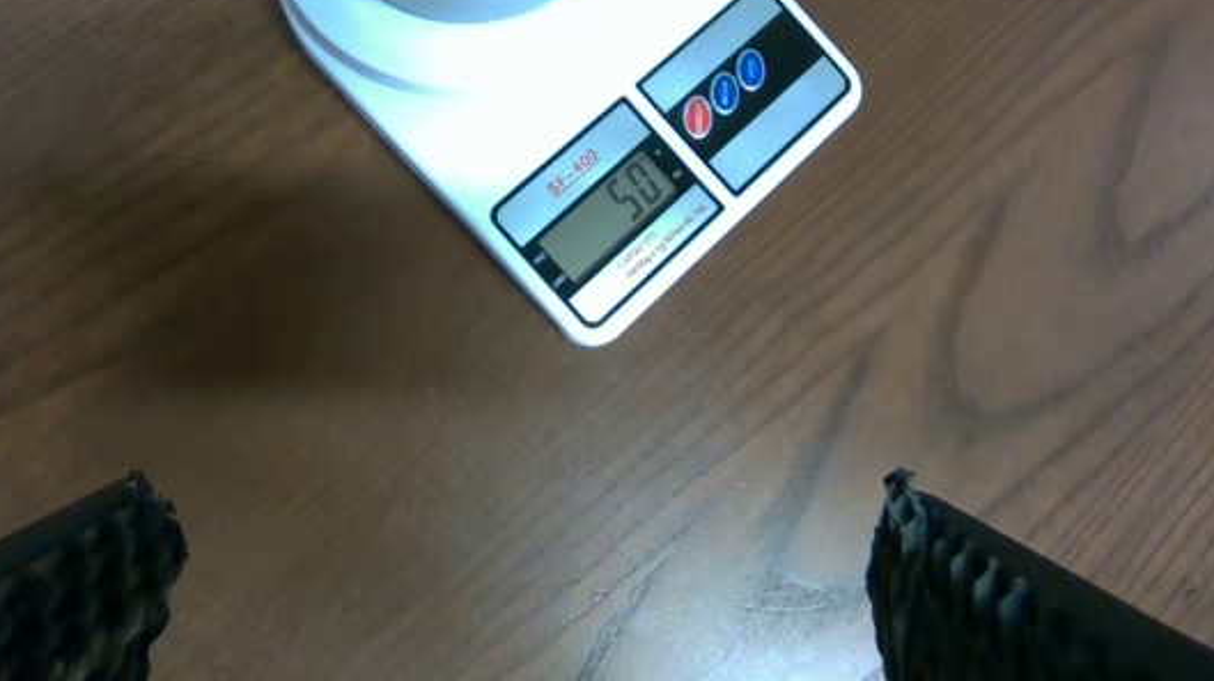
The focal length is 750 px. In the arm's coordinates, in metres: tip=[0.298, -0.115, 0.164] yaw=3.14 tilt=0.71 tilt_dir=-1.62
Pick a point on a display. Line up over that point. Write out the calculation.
Display: pixel (634, 191)
Where the gripper would land: (510, 487)
Offset right in the picture ≈ 0.043 m
Offset up in the picture ≈ 0.103 m
Picture right, in the arm's axes = (cos(yaw), sin(yaw)) = (cos(3.14), sin(3.14)) = (-1.000, 0.002)
Picture up, in the arm's axes = (-sin(yaw), cos(yaw)) = (-0.002, -1.000)
Move = offset right × picture right + offset up × picture up = 0.043 × (-1.000, 0.002) + 0.103 × (-0.002, -1.000) = (-0.043, -0.103) m
New position = tip + move = (0.298, -0.115) + (-0.043, -0.103) = (0.255, -0.218) m
Length of the move = √((-0.043)² + (-0.103)²) = 0.112 m
Lined up before the move (within 0.02 m)? 0.112 ≥ 0.02, so no
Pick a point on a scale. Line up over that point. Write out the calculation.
Scale: pixel (600, 120)
Where the gripper would land: (510, 487)
Offset right in the picture ≈ 0.030 m
Offset up in the picture ≈ 0.128 m
Picture right, in the arm's axes = (cos(yaw), sin(yaw)) = (cos(3.14), sin(3.14)) = (-1.000, 0.002)
Picture up, in the arm's axes = (-sin(yaw), cos(yaw)) = (-0.002, -1.000)
Move = offset right × picture right + offset up × picture up = 0.030 × (-1.000, 0.002) + 0.128 × (-0.002, -1.000) = (-0.030, -0.128) m
New position = tip + move = (0.298, -0.115) + (-0.030, -0.128) = (0.268, -0.243) m
Length of the move = √((-0.030)² + (-0.128)²) = 0.131 m
Lined up before the move (within 0.02 m)? 0.131 ≥ 0.02, so no
